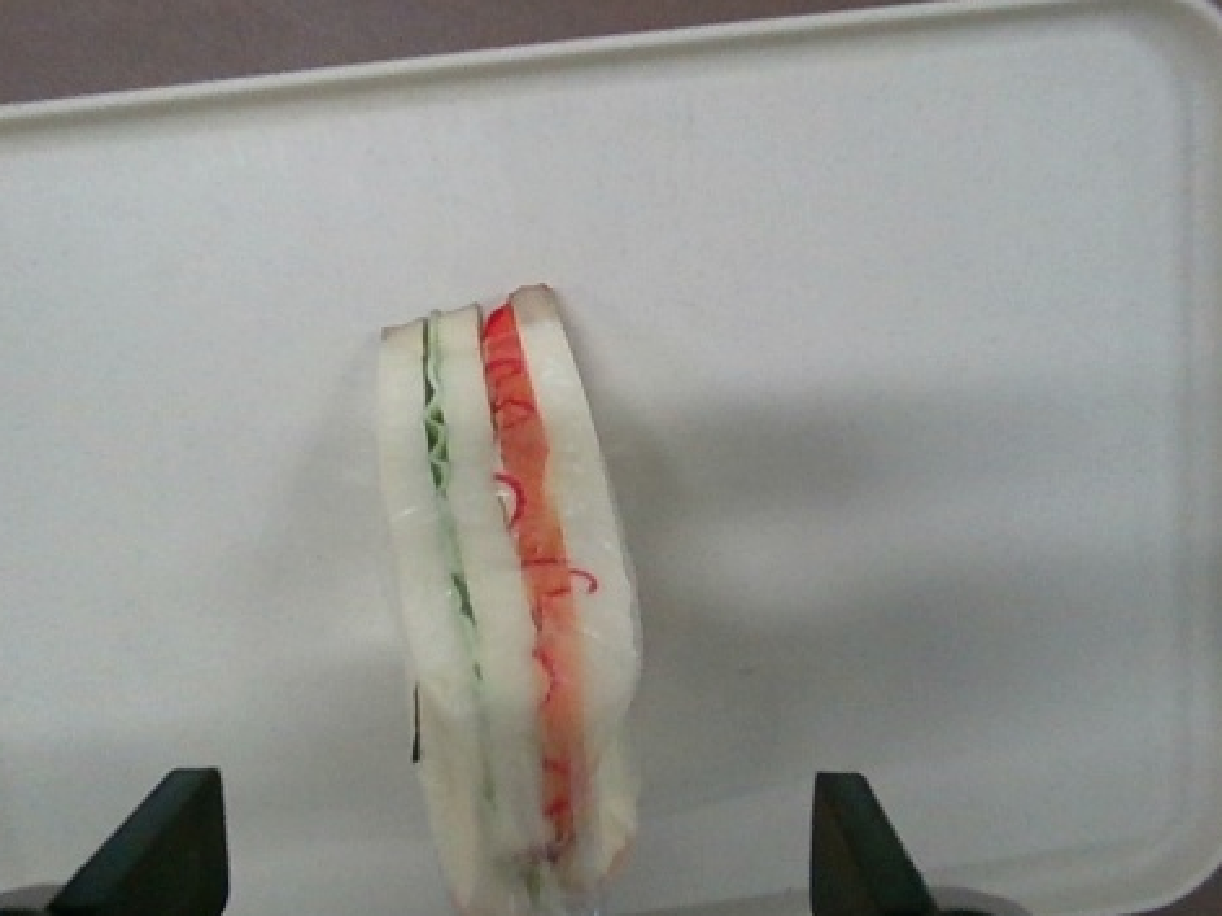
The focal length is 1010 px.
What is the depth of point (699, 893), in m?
0.305
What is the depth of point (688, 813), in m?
0.300
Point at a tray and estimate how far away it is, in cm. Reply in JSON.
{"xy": [956, 349], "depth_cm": 27.8}
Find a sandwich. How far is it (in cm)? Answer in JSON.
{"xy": [512, 634], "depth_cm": 21.0}
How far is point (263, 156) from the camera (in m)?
0.255
